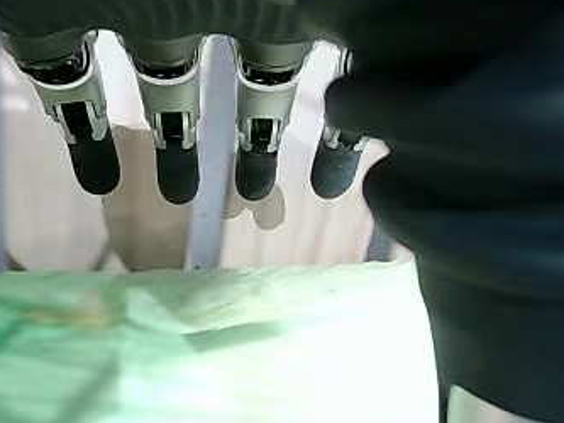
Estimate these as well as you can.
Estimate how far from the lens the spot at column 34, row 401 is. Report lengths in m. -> 0.156 m.
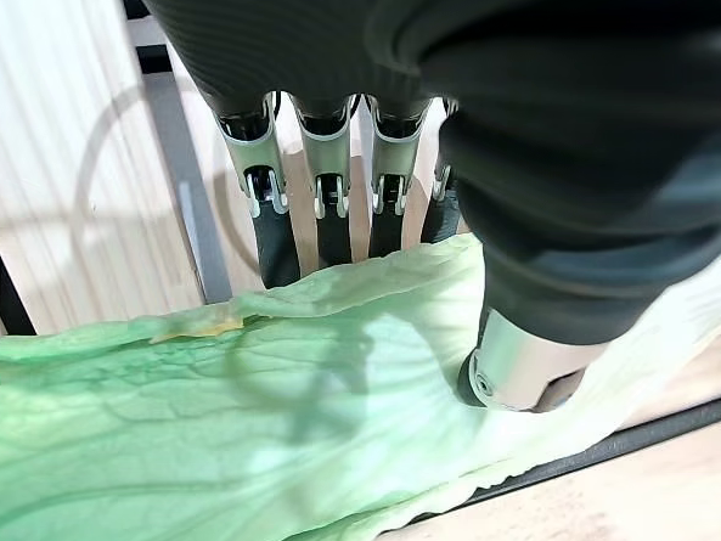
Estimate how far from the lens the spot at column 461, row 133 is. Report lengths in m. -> 0.062 m.
